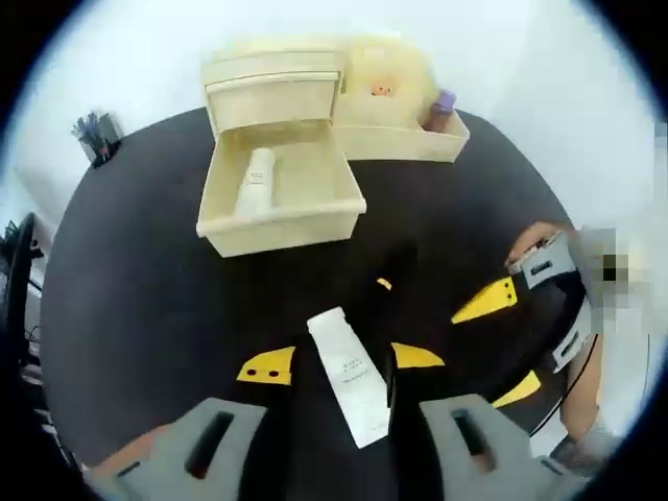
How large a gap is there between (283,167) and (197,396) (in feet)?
0.846

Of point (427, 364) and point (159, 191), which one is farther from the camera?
point (159, 191)

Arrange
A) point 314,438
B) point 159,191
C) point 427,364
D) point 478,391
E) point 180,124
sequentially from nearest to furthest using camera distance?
point 427,364 < point 314,438 < point 478,391 < point 159,191 < point 180,124

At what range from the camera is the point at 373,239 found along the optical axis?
21.1 centimetres

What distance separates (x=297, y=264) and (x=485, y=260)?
20.5 cm

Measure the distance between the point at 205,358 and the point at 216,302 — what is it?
0.050m

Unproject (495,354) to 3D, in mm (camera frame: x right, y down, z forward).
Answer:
(153, 101, 157)

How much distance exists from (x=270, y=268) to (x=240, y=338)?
6.6cm

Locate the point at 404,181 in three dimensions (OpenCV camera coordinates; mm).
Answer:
(84, -89, 263)

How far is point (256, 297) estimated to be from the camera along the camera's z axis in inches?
6.69

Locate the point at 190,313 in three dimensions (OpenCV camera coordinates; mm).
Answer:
(-126, 53, 152)

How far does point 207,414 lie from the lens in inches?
1.82

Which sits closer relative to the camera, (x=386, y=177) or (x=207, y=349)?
(x=207, y=349)

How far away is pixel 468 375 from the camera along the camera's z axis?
0.148 meters

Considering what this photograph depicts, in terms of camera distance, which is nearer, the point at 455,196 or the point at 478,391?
the point at 478,391

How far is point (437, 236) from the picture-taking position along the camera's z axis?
0.222 metres

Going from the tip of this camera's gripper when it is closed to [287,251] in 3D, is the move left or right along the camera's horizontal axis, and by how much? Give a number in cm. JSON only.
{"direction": "left", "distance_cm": 4.3}

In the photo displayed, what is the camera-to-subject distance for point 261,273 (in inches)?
7.15

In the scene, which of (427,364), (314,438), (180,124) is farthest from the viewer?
(180,124)

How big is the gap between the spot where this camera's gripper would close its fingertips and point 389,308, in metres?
0.070

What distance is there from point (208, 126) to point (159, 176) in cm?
14.5

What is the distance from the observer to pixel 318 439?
0.379ft

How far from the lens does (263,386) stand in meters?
0.071

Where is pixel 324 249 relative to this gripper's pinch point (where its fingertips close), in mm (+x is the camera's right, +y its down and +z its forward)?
(-10, -52, 76)

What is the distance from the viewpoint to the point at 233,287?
17.2 cm

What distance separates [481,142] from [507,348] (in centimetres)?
44.0

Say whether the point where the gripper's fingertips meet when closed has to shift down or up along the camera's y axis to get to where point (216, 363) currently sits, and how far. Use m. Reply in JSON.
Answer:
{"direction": "down", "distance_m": 0.037}
